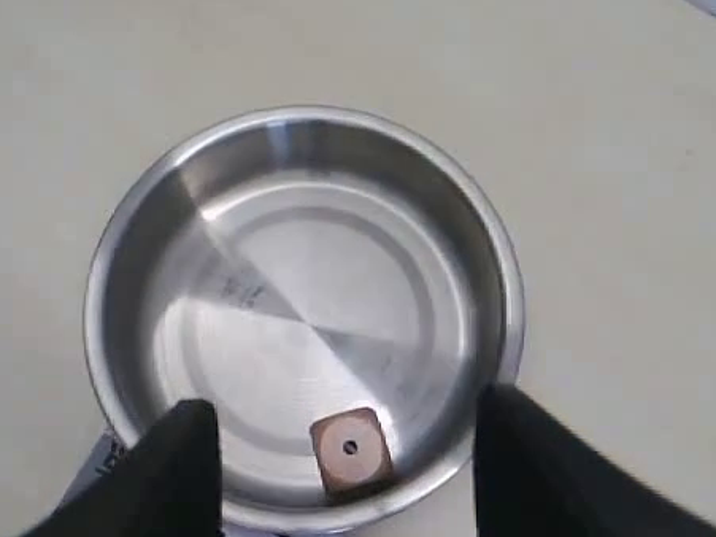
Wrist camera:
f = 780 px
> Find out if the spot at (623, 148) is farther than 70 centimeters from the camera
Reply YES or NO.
NO
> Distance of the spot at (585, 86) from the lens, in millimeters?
402 millimeters
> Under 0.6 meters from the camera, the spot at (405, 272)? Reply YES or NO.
YES
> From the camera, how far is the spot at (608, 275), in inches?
14.6 inches
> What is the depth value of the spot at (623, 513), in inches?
3.1 inches
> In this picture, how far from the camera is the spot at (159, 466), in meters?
0.091 meters
